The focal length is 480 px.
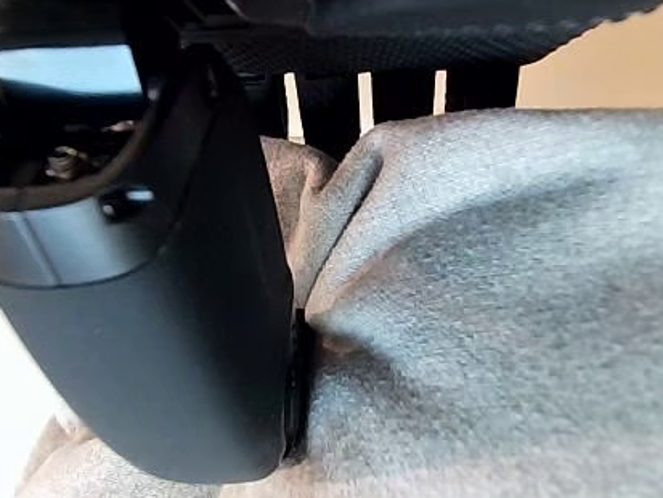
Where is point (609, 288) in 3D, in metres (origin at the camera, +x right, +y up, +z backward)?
(0.044, -0.006, -0.076)

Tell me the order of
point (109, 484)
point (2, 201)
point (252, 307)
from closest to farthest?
point (2, 201)
point (252, 307)
point (109, 484)

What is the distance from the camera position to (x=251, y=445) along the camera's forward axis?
0.248ft

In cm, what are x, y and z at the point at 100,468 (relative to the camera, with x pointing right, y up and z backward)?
(-4.7, -4.4, -10.3)

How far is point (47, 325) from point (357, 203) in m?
0.05

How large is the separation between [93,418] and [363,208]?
51 mm

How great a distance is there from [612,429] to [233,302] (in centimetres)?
5.5

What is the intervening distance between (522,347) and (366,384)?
0.97 inches

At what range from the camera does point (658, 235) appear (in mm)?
76

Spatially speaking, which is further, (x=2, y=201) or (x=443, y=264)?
(x=443, y=264)

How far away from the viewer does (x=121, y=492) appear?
0.10m

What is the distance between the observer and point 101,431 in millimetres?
72

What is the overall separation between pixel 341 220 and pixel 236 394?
0.04m

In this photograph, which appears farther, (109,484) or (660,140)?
(109,484)

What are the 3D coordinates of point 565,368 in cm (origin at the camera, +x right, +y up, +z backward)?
(3.5, -1.8, -7.4)

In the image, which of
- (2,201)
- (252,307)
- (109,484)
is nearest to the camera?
(2,201)

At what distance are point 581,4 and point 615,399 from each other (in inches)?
2.13

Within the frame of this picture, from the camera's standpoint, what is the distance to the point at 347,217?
9.3 cm

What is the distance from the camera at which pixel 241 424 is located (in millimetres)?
73

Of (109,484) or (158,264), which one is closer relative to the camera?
(158,264)

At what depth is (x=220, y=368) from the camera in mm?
65

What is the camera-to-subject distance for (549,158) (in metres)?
0.08

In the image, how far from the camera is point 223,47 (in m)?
0.07
